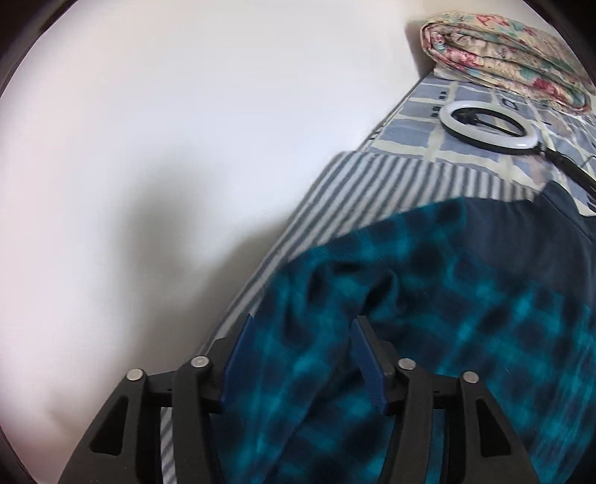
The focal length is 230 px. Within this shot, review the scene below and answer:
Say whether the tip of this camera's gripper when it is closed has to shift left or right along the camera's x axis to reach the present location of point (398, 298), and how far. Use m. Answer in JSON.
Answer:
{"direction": "right", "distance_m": 0.112}

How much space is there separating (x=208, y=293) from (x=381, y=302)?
1.049 feet

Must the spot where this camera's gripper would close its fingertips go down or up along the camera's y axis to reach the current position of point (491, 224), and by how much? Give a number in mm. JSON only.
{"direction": "up", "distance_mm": 77}

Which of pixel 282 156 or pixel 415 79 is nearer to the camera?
pixel 282 156

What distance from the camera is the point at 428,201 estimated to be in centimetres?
29.7

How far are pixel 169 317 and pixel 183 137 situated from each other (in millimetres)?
320

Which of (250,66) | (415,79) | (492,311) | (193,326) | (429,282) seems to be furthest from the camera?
(415,79)

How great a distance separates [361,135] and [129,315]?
655 millimetres

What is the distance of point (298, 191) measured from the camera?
468mm

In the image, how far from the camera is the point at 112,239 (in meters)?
0.271

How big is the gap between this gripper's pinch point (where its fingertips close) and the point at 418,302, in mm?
165

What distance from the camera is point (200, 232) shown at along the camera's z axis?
1.237 feet

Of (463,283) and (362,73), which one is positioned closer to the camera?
(463,283)

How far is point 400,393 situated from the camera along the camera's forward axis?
6.3 centimetres

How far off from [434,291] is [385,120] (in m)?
0.509

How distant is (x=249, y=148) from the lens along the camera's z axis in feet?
1.239

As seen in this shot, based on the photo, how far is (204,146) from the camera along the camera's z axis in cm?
32.4

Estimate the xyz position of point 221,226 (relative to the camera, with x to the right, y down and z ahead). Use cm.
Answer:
(-13.6, -5.2, 40.0)

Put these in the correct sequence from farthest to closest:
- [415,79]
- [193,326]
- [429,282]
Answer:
[415,79]
[193,326]
[429,282]

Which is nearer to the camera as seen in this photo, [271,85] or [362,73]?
[271,85]

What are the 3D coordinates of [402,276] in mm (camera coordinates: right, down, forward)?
(120, 24, 249)

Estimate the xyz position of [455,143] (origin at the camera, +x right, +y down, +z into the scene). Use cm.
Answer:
(31.0, -22.1, 33.9)

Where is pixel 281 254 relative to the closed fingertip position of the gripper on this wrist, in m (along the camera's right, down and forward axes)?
(-0.028, -0.038, 0.240)

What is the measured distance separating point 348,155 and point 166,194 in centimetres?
34.9

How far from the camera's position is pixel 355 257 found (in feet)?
0.876

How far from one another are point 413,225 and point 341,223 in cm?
11.9

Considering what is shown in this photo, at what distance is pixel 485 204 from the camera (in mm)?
237
